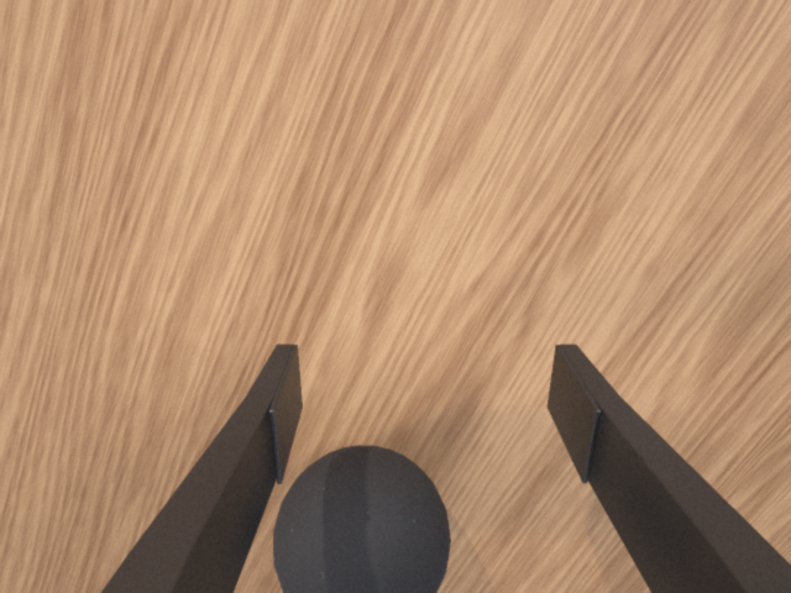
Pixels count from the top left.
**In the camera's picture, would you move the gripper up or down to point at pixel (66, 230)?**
For pointing at pixel (66, 230), the required shift in the wrist image is up.

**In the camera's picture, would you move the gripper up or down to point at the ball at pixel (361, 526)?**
For pointing at the ball at pixel (361, 526), the required shift in the wrist image is down.

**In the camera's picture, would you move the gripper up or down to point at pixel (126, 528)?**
For pointing at pixel (126, 528), the required shift in the wrist image is down.

